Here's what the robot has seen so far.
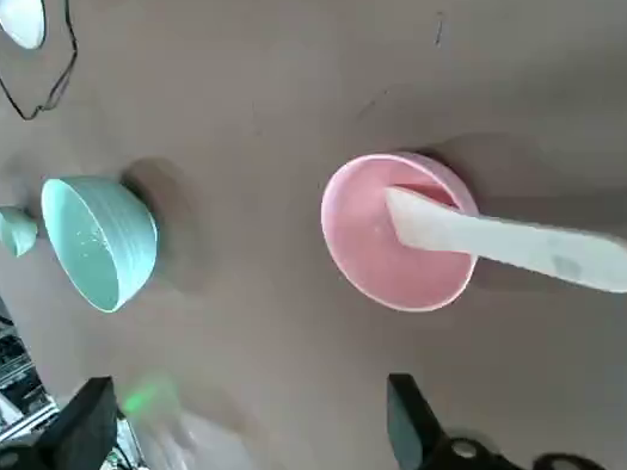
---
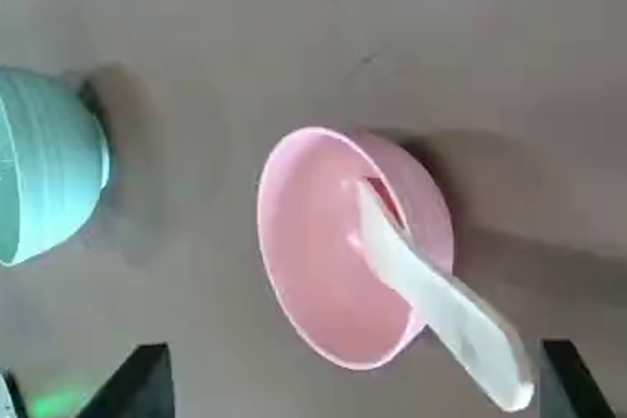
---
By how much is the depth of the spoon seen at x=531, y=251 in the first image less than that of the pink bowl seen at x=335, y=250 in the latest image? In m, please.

0.123 meters

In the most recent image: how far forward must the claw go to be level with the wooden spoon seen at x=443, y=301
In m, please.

0.062 meters

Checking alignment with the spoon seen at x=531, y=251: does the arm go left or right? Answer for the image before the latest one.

right

